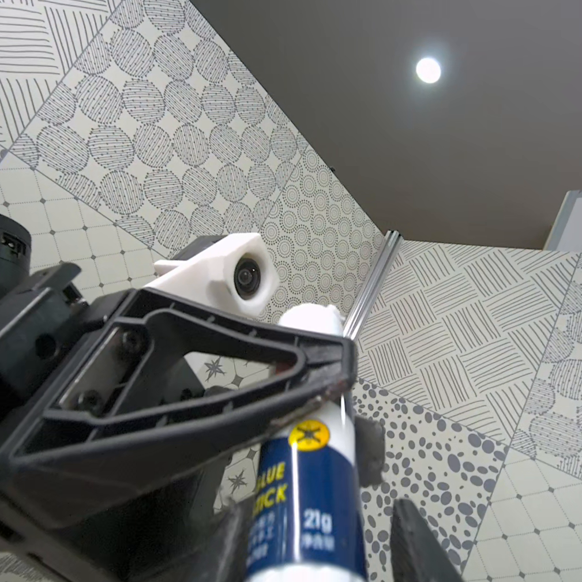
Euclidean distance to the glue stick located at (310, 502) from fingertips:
2.4 centimetres
